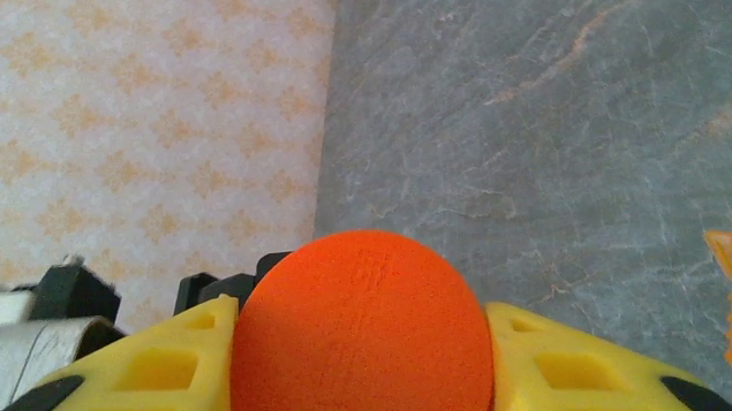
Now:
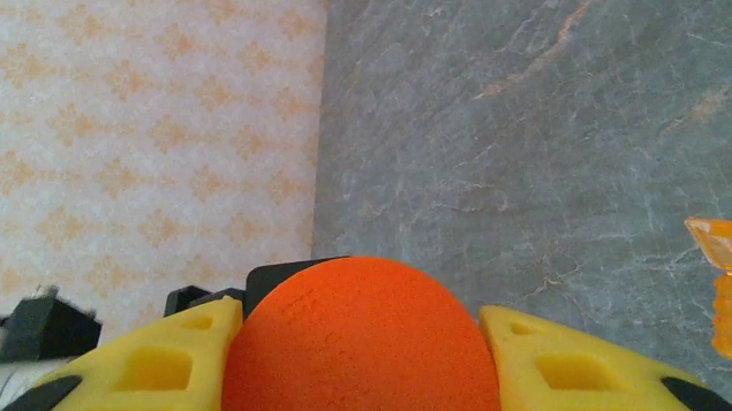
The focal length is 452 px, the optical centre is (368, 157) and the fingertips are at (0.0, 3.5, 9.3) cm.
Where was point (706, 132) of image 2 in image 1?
[722, 146]
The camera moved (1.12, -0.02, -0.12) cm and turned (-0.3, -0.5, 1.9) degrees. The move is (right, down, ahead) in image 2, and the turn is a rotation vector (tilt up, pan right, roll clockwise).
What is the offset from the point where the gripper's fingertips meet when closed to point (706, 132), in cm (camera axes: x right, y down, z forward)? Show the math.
Same point in image 1: (722, 146)
Lens distortion: small
Corrected for the turn = (722, 146) rotated by (0.3, 0.5, -1.9) degrees = (728, 132)
Disparity in x = 728 − 706 = 22 px
Pixels from centre = 728 − 368 = 360 px
Depth = (focal length × move right − pixels from centre × move ahead) / disparity = (452 × 1.12 − 360 × (-0.12)) / 22 = (506.24 − (-43.2)) / 22 = 549.44 / 22 = 25.0 cm
Right of the camera ≈ 18.9 cm
Down from the camera ≈ -1.4 cm
From the fingertips = (right, down, depth) − fingertips = (18.9, -1.4, 25.0) − (0.0, 3.5, 9.3) = (18.9, -4.9, 15.7) cm
Between the fingers? no
